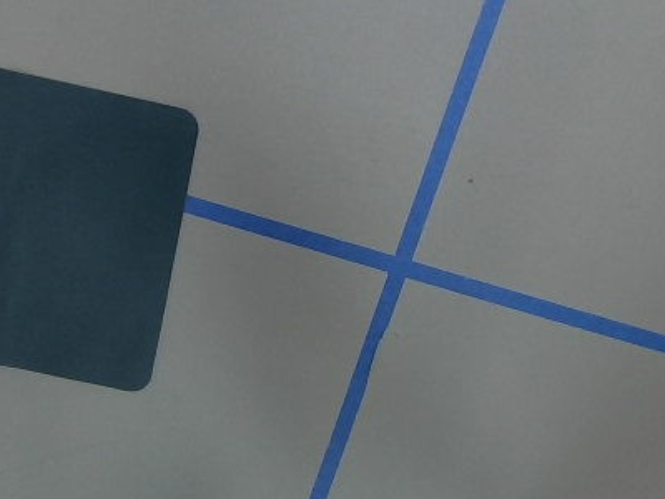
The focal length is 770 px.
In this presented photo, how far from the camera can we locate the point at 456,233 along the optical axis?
42.8cm

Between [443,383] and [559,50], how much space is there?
0.19 metres

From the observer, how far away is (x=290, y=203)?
1.371ft

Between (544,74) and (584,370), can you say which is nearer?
(544,74)

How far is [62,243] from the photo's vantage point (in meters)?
0.41

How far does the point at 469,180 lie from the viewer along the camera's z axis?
1.384 ft

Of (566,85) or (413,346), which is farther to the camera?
(413,346)

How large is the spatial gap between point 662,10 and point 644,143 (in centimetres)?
6.9

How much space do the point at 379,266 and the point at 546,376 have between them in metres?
0.12

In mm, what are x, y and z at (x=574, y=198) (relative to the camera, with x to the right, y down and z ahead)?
(131, -28, 428)

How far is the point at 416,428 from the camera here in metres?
0.45

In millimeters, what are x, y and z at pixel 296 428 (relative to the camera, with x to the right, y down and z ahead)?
(-21, 104, 448)

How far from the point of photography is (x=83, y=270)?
0.42 metres

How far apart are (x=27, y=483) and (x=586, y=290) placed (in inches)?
13.45

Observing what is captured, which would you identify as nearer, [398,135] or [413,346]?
[398,135]

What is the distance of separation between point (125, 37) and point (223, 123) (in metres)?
0.07

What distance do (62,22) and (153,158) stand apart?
8.4 centimetres

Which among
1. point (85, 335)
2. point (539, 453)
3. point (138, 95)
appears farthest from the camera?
point (539, 453)

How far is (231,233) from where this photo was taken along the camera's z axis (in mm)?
419

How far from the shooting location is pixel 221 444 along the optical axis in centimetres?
44.7

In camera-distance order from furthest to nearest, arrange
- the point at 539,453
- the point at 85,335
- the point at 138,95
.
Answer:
the point at 539,453
the point at 85,335
the point at 138,95

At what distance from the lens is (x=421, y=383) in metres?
0.45

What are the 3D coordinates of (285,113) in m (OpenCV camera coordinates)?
(-0.025, -0.072, 0.407)
